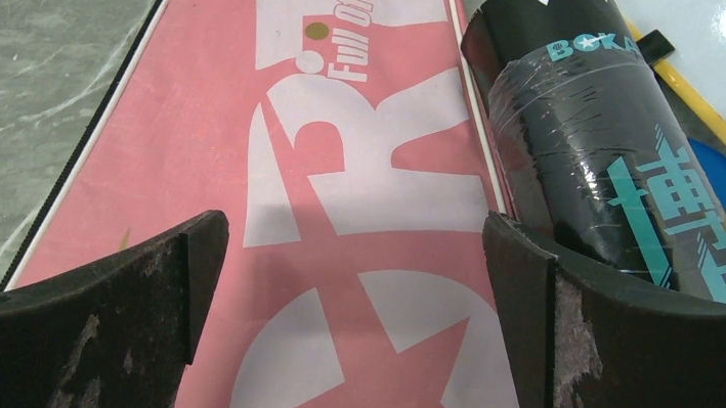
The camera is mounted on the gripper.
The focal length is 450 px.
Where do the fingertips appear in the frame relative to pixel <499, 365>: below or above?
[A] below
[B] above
[B]
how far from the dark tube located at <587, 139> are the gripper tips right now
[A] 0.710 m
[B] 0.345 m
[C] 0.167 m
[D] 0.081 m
[D]
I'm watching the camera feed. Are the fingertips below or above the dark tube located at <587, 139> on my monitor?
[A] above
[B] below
[B]
